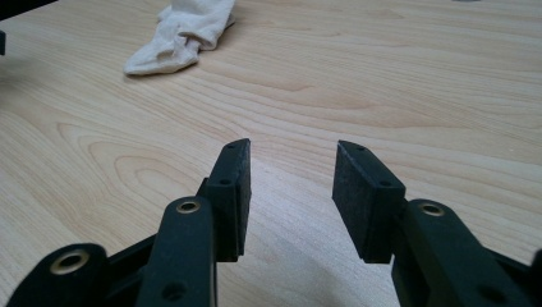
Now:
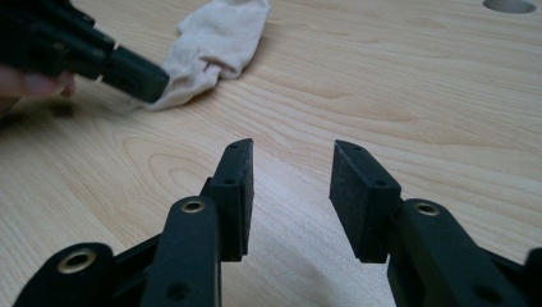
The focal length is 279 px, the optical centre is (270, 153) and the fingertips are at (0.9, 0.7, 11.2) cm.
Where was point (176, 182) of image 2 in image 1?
[142, 182]
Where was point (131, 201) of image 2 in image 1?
[96, 203]
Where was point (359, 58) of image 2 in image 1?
[322, 51]
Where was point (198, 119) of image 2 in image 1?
[163, 119]
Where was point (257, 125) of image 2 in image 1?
[222, 122]
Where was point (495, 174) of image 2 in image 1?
[446, 152]
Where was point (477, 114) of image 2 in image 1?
[431, 97]
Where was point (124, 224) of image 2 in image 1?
[89, 226]
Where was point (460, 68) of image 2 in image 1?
[417, 55]
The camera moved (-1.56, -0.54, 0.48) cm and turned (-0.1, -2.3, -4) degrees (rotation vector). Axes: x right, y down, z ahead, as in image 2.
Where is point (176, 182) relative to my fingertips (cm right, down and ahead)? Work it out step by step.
Match in image 1: (142, 182)
Lens distortion: small
With the camera's turn undone = (142, 182) rotated by (0.1, 2.3, 4) degrees = (154, 173)
Disparity in x = 154 − 176 = -22 px
Pixels from centre = 154 − 270 = -116 px
Depth = (focal length × move right − pixels from centre × move ahead) / disparity = (279 × (-1.56) − (-116) × 0.48) / (-22) = (-435.24 − (-55.68)) / (-22) = -379.56 / (-22) = 17.3 cm
Right of the camera = (x − centre x) × depth / focal length = (176 − 270) × 17.3 / 279 = -5.8 cm
Down from the camera = (y − centre y) × depth / focal length = (182 − 153) × 17.3 / 279 = 1.8 cm
Offset = (right, down, depth) − fingertips = (-5.8, 1.8, 17.3) − (0.9, 0.7, 11.2) = (-6.7, 1.1, 6.1) cm
Between the fingers? no
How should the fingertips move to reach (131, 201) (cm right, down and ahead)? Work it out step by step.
Match in image 1: (96, 203)
Lens distortion: small
With the camera's turn undone = (96, 203) rotated by (0.1, 2.3, 4) degrees = (108, 190)
Disparity in x = 108 − 131 = -23 px
Pixels from centre = 108 − 270 = -162 px
Depth = (focal length × move right − pixels from centre × move ahead) / disparity = (279 × (-1.56) − (-162) × 0.48) / (-23) = (-435.24 − (-77.76)) / (-23) = -357.48 / (-23) = 15.5 cm
Right of the camera = (x − centre x) × depth / focal length = (131 − 270) × 15.5 / 279 = -7.7 cm
Down from the camera = (y − centre y) × depth / focal length = (201 − 153) × 15.5 / 279 = 2.7 cm
Offset = (right, down, depth) − fingertips = (-7.7, 2.7, 15.5) − (0.9, 0.7, 11.2) = (-8.6, 2.0, 4.3) cm
Between the fingers? no
